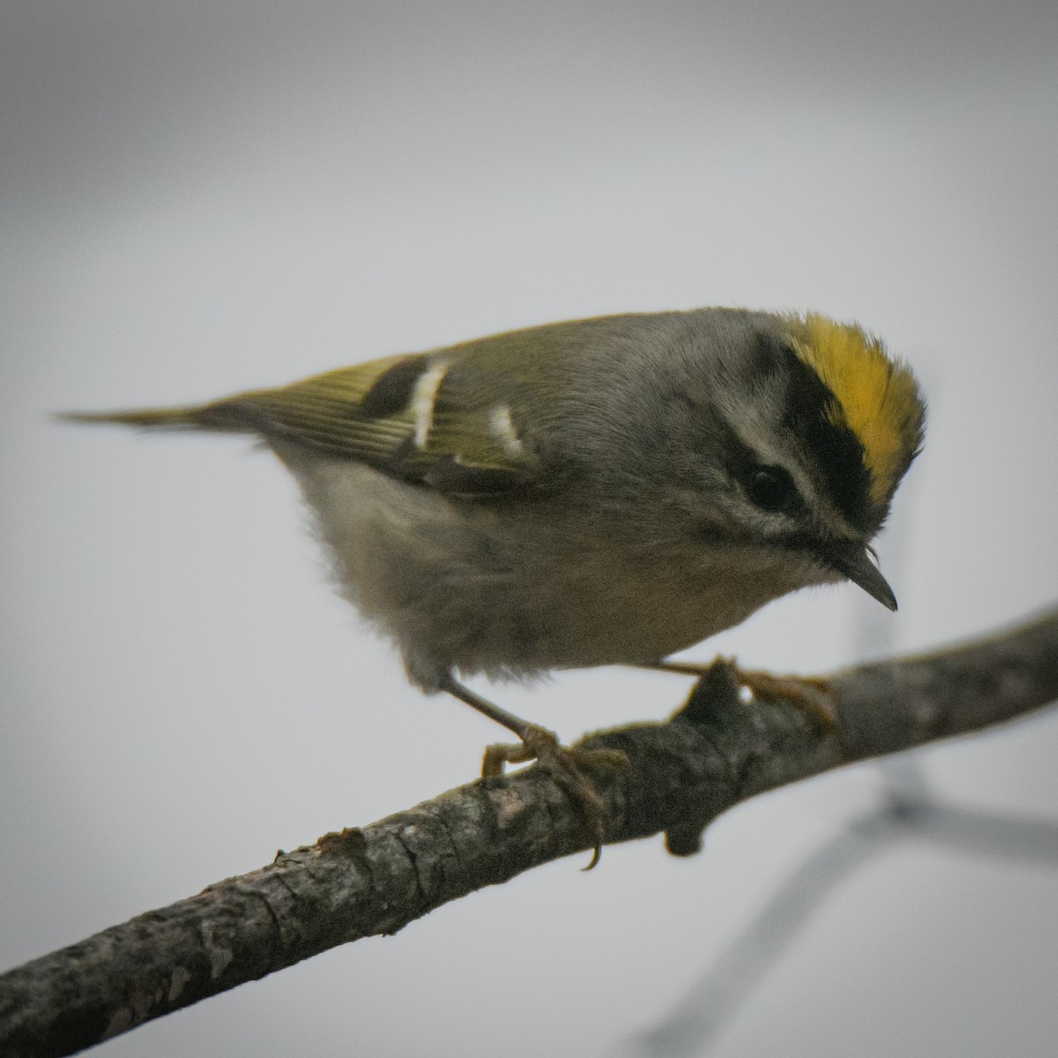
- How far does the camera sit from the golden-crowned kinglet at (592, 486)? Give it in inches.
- 6.3 in.
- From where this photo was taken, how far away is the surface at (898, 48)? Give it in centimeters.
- 17.4 cm.
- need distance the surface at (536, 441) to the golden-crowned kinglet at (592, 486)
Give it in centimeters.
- 0.9 cm.
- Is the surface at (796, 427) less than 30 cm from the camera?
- Yep.
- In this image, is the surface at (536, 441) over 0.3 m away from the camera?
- Nope.
